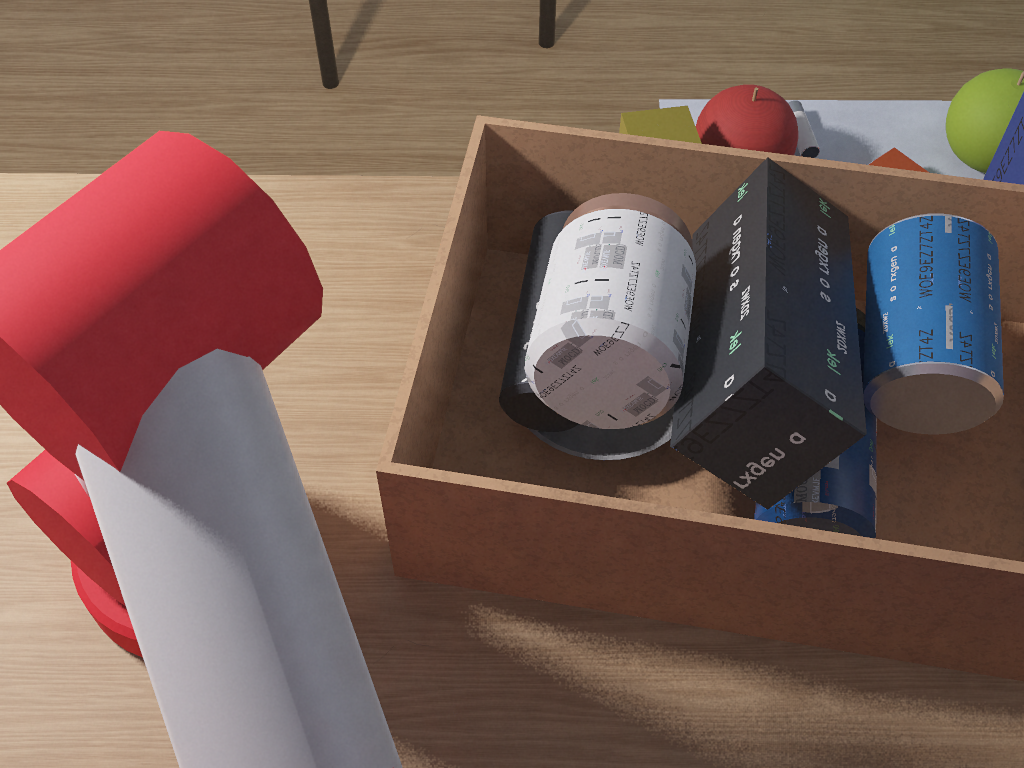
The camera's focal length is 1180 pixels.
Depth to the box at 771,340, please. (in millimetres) 576mm
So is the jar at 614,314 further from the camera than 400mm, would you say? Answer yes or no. yes
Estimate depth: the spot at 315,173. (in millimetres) 1876mm
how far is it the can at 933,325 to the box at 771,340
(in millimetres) 123mm
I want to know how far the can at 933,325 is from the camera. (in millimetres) 644mm
